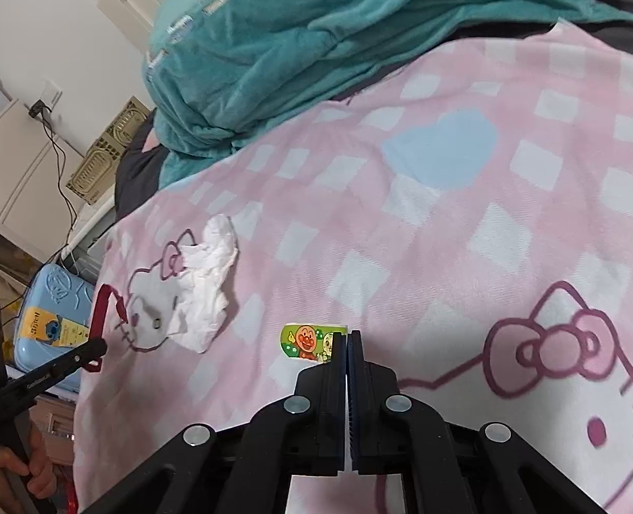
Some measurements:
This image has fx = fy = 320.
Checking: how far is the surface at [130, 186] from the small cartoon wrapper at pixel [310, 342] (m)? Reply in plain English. Straight-line distance, the surface at [130, 186] to the small cartoon wrapper at pixel [310, 342]: 0.619 m.
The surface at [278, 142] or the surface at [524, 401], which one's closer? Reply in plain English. Of the surface at [524, 401] and the surface at [278, 142], the camera is closer to the surface at [524, 401].
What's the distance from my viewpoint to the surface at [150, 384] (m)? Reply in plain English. The distance from the camera to the surface at [150, 384] is 0.268 m.
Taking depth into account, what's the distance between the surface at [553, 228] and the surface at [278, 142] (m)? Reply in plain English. Between the surface at [553, 228] and the surface at [278, 142], the distance is 0.289 m.
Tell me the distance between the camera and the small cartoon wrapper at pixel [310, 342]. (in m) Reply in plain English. The small cartoon wrapper at pixel [310, 342] is at a depth of 0.138 m.
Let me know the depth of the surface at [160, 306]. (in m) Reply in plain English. Relative to the camera, the surface at [160, 306] sits at a depth of 0.313 m.
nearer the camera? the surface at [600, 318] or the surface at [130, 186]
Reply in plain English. Of the surface at [130, 186] and the surface at [600, 318], the one nearer the lens is the surface at [600, 318].
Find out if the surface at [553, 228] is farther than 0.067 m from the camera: yes
